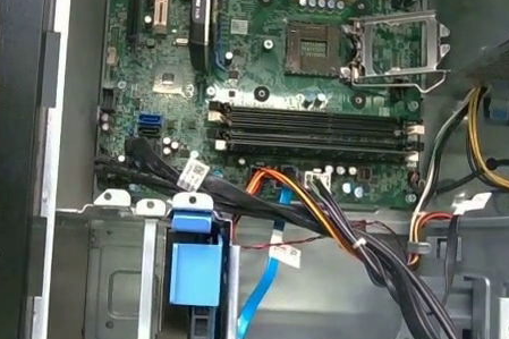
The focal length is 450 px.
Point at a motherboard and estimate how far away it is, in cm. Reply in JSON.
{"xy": [234, 65], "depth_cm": 34.2}
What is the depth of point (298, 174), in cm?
32.8
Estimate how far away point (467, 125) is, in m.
0.33
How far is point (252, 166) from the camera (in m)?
0.31
